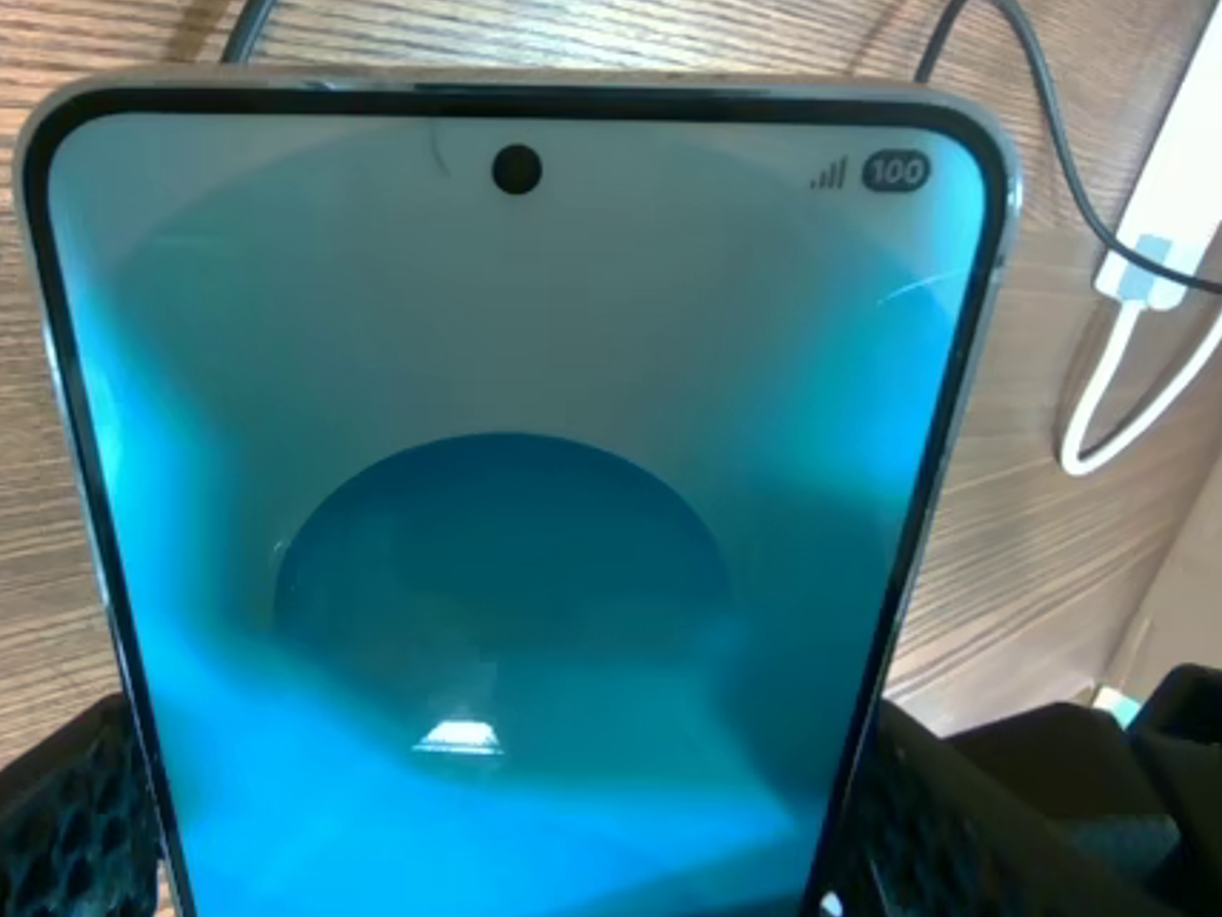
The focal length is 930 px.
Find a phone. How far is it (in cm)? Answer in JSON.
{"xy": [512, 341], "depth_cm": 7.0}
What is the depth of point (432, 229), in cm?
6.6
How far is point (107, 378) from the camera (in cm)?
7.3
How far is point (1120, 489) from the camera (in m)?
0.594
